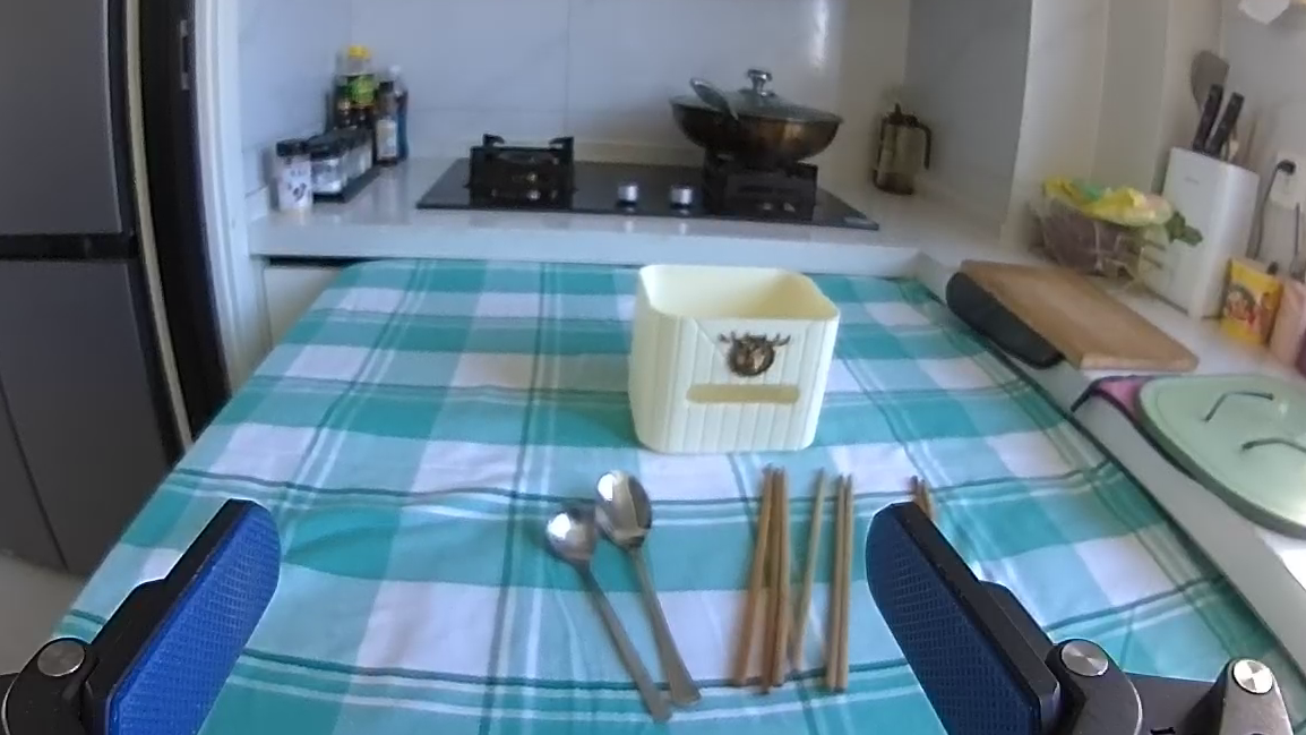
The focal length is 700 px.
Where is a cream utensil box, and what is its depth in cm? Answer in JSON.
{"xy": [730, 358], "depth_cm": 53.4}
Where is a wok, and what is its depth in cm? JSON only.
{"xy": [755, 128], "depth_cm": 108.6}
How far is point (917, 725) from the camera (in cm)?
30.3
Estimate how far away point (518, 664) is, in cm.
35.9
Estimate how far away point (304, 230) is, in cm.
97.0
